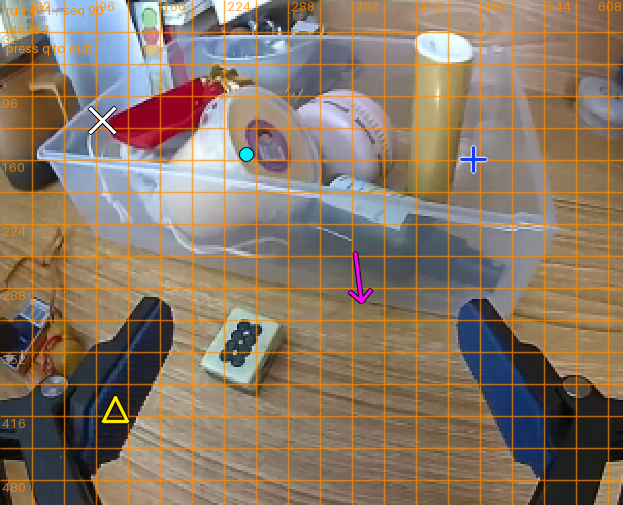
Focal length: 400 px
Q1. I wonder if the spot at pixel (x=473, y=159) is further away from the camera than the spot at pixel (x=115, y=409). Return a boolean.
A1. True

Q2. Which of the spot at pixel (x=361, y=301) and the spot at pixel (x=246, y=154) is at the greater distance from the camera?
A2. The spot at pixel (x=361, y=301).

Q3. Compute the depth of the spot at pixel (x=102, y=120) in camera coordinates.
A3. About 226mm.

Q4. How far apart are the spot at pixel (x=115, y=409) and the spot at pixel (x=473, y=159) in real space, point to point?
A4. About 261mm.

